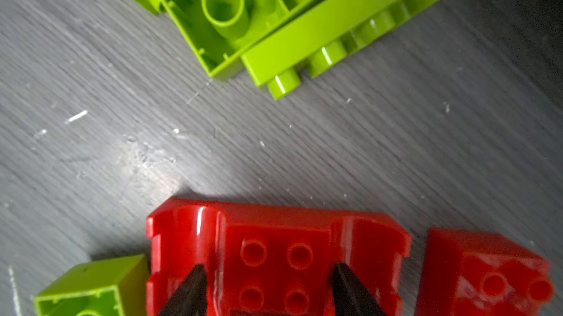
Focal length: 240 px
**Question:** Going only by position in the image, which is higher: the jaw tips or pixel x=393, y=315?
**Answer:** The jaw tips.

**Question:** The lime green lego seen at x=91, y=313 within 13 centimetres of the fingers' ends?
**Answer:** Yes.

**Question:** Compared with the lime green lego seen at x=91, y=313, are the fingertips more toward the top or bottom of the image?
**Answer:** Top.

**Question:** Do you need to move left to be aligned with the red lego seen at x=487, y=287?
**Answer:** No.

